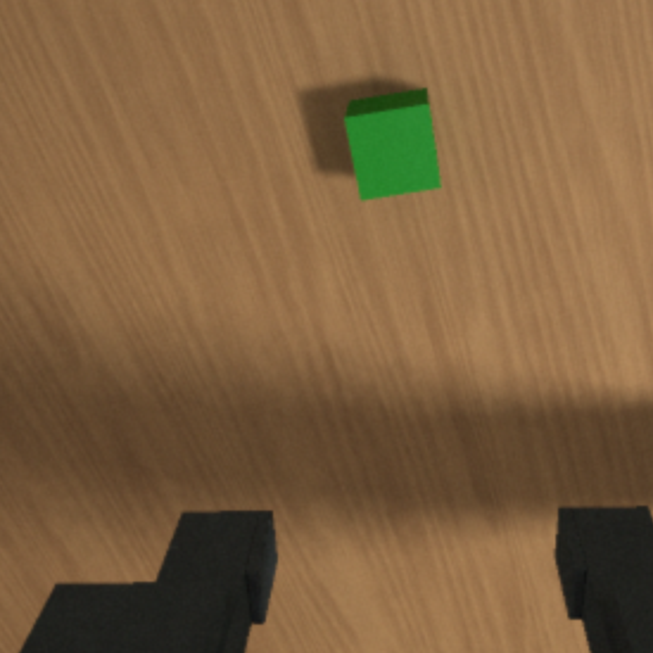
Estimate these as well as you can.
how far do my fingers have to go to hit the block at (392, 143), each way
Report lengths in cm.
left by 0.8 / up by 0.9 / forward by 25.2
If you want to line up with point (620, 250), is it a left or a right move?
right
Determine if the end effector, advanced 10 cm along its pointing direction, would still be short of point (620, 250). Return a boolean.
True
